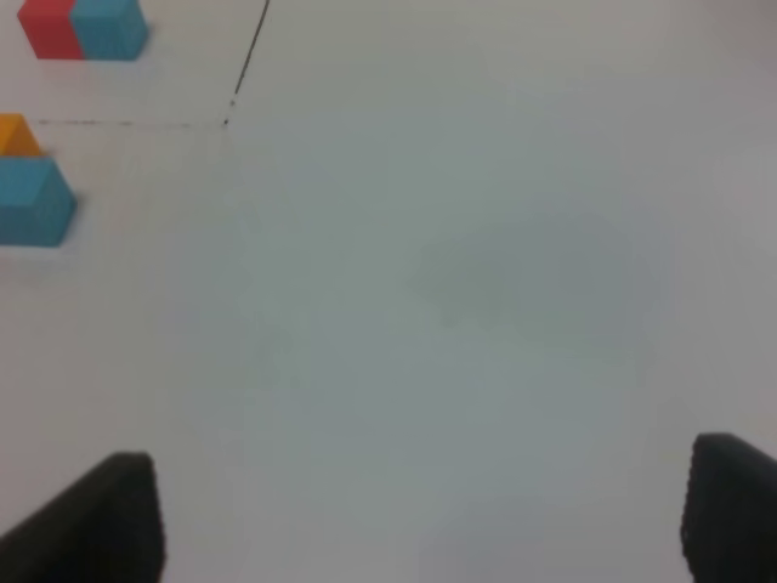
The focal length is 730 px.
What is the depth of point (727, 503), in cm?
10.4
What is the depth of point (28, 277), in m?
0.445
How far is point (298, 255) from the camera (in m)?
0.451
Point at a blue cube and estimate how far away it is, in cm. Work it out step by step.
Position in the image: (30, 199)
Edges: (38, 156), (38, 245)
Span in pixels = 245 - 156 = 89 px
Real span ≈ 5.5 cm
Distance = focal length * real span / span in pixels = 730 * 5.5 / 89 = 45.1 cm
